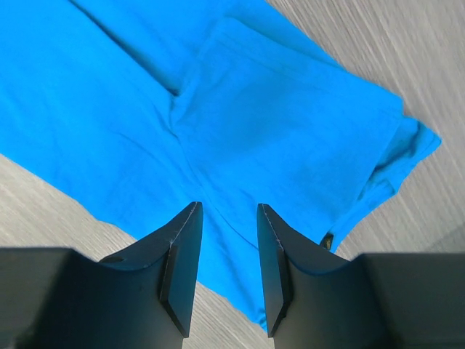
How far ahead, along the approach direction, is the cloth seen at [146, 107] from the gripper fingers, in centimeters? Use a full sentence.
Only counting the approach direction, the cloth seen at [146, 107] is forward of the fingertip plane by 10.0 cm.
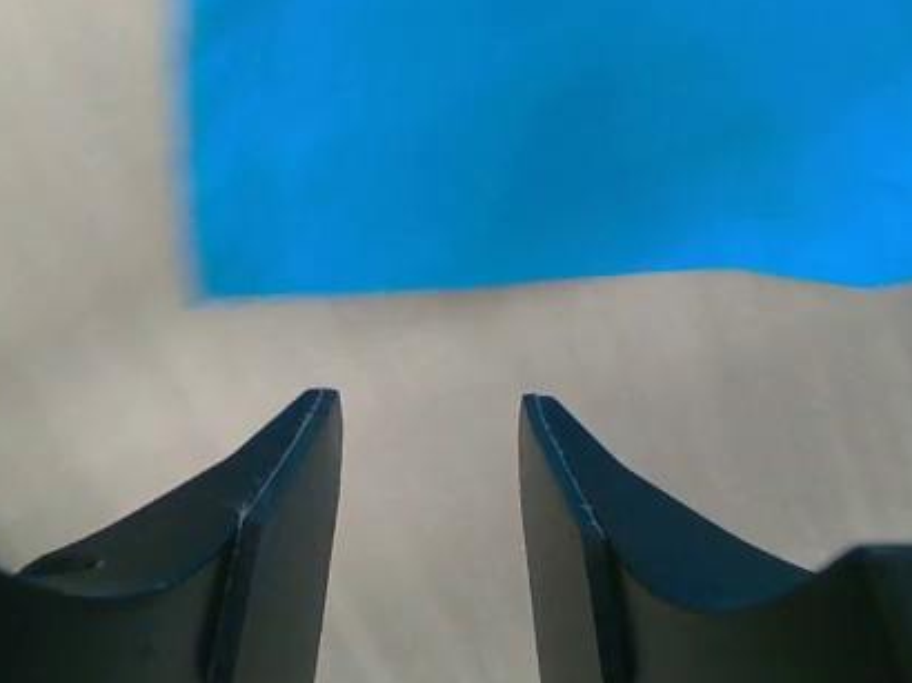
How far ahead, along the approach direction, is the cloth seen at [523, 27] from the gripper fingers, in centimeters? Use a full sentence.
Only counting the approach direction, the cloth seen at [523, 27] is forward of the fingertip plane by 10.2 cm.
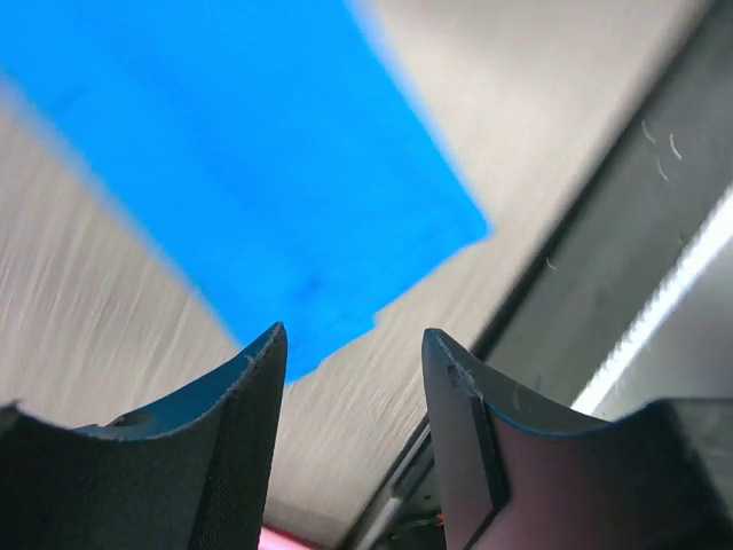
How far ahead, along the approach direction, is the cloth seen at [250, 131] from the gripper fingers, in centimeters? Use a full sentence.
Only counting the approach direction, the cloth seen at [250, 131] is forward of the fingertip plane by 18.8 cm.
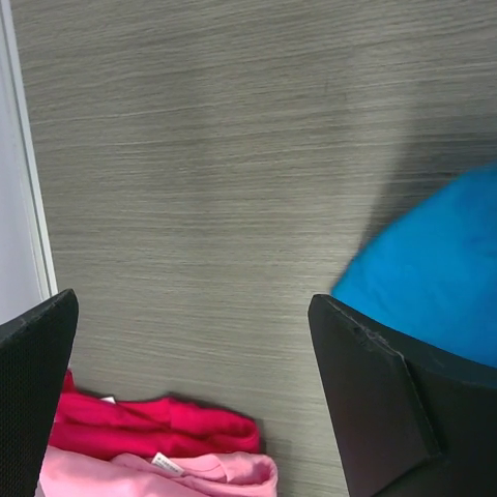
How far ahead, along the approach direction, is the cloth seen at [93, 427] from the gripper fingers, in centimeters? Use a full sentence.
Only counting the approach direction, the cloth seen at [93, 427] is forward of the fingertip plane by 4.7 cm.
